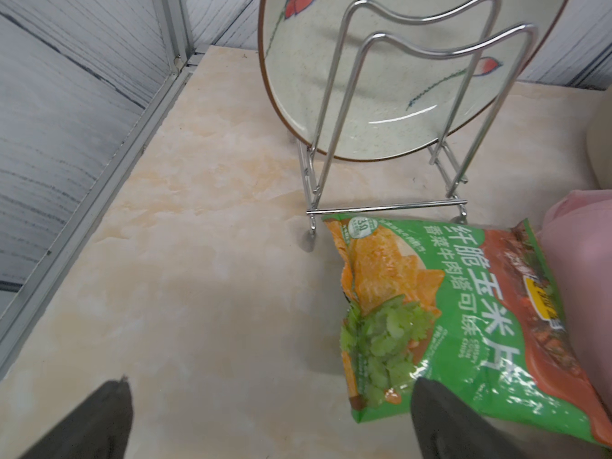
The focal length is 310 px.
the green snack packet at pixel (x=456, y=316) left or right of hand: Right
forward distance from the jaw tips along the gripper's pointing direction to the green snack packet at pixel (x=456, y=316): 5.3 cm
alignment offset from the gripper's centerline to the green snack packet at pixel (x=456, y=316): 9.7 cm right / 2.3 cm down
